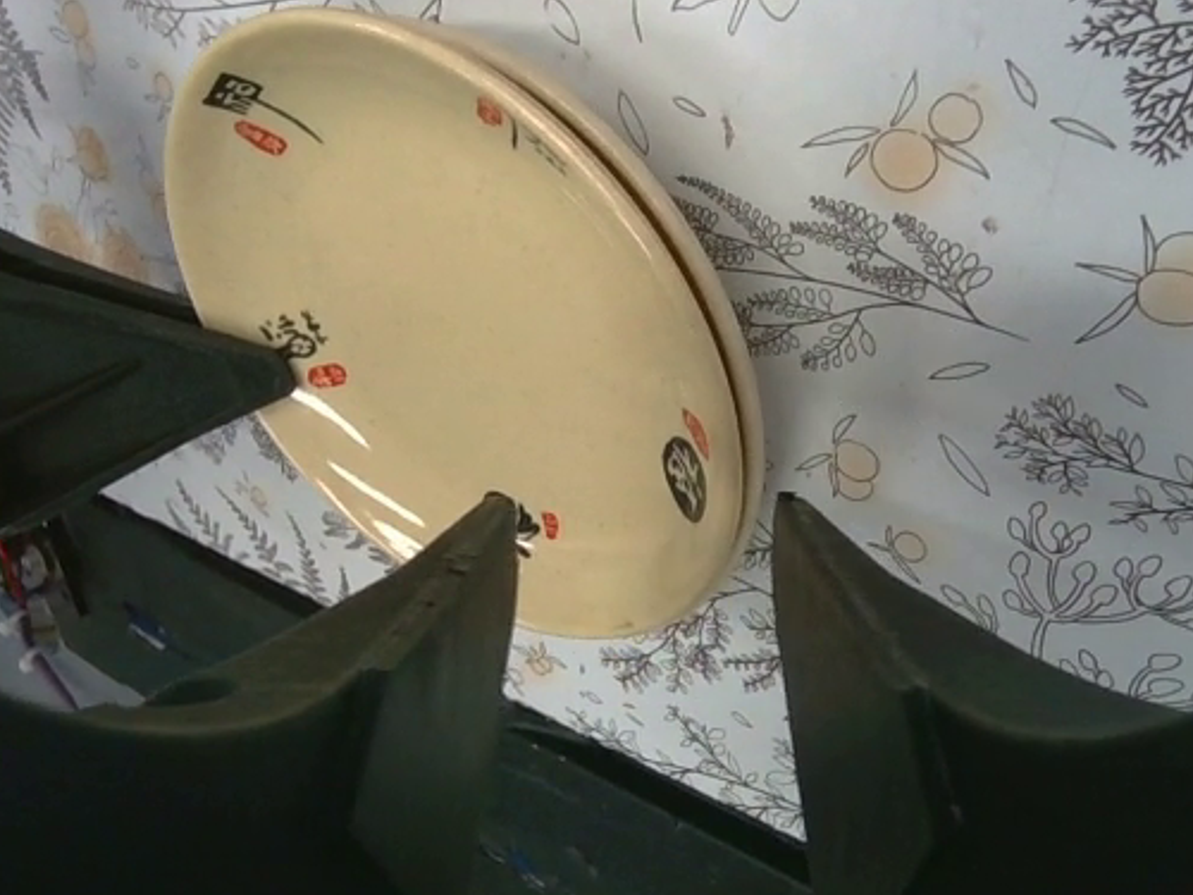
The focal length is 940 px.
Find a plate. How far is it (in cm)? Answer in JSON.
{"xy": [440, 292], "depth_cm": 21.7}
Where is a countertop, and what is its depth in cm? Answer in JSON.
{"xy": [1082, 173], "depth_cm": 14.3}
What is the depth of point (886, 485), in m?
0.185
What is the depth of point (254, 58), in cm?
18.3
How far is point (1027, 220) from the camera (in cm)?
15.0
